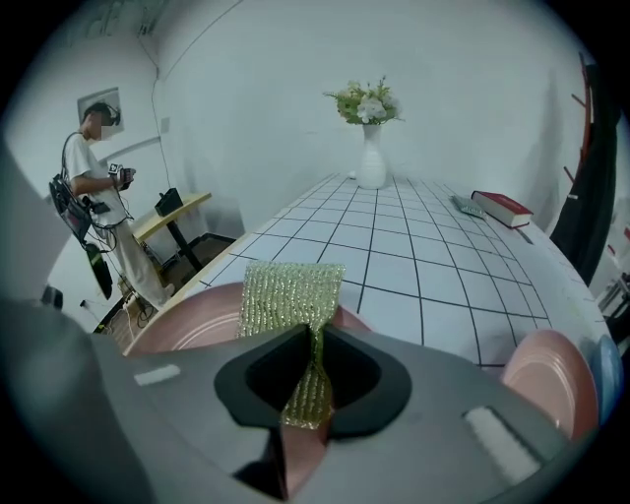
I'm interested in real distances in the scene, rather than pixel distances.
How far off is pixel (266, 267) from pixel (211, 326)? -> 9.3 centimeters.
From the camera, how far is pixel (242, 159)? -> 91.0 centimeters.
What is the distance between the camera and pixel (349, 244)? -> 23.1 centimeters.
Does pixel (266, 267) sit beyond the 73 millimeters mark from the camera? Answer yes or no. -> Yes.
